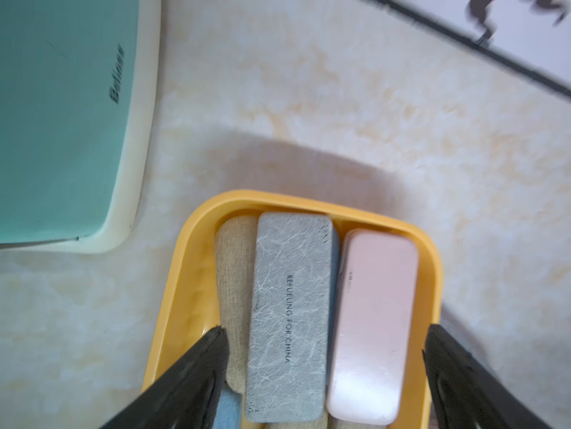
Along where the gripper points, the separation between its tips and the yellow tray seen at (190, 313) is 8.5 centimeters.
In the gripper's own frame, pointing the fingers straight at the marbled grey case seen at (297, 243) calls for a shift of 2.0 centimeters to the left and 2.8 centimeters down.
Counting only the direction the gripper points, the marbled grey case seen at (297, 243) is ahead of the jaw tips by 10.4 centimeters.
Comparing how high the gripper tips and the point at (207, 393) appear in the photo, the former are higher.
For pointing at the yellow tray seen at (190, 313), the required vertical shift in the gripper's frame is down.
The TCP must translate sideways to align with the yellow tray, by 11.5 centimeters to the left.
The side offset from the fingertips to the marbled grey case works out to 2.0 centimeters to the left.
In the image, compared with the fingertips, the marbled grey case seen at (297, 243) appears higher.
